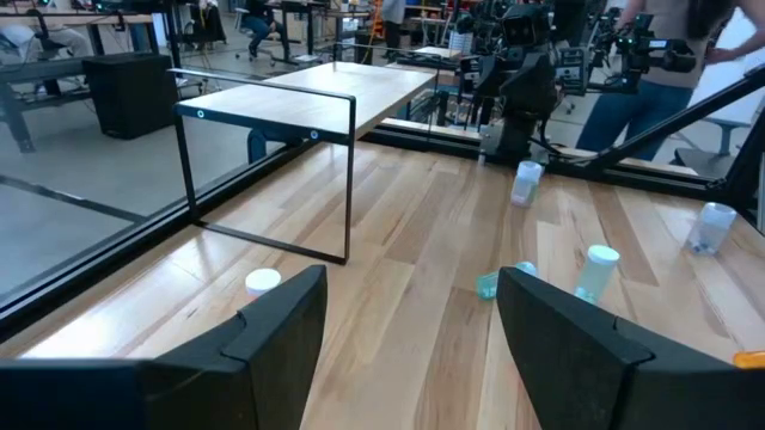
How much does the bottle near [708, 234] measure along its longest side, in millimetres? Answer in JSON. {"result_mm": 67}
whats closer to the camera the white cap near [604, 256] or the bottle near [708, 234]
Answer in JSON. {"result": "white cap"}
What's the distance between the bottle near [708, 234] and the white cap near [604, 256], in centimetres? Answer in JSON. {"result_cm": 24.4}
